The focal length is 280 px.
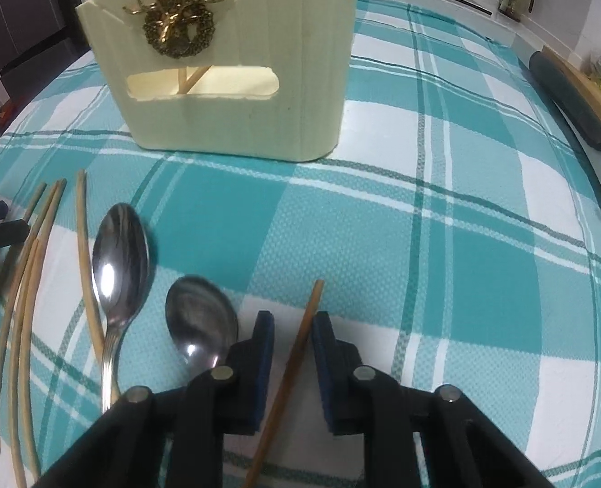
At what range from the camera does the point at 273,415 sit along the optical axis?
0.341 ft

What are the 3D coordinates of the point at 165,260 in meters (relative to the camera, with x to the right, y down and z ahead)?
(-0.072, 0.009, 0.136)

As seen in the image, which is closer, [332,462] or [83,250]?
[332,462]

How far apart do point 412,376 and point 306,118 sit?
0.139m

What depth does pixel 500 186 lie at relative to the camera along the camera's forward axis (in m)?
0.165

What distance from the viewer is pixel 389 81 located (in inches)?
8.74

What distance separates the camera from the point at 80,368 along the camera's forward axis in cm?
10.4

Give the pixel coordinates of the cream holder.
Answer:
(232, 67)

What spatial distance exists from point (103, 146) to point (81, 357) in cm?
16.9

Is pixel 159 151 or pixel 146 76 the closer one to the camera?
pixel 146 76

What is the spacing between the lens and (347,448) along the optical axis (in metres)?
0.097

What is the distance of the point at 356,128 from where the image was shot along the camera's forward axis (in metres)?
0.185

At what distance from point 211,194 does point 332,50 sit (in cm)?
10.3

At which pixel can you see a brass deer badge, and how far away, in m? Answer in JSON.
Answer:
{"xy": [178, 22], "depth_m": 0.086}

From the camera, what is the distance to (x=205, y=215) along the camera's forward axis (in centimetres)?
14.9

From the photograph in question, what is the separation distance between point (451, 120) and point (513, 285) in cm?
14.6

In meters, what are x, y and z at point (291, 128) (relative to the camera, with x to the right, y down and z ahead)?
(-0.004, -0.064, 0.145)

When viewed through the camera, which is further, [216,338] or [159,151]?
[159,151]

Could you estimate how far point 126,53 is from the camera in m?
0.103

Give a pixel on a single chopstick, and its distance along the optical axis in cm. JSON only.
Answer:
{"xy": [296, 349], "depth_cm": 11.8}
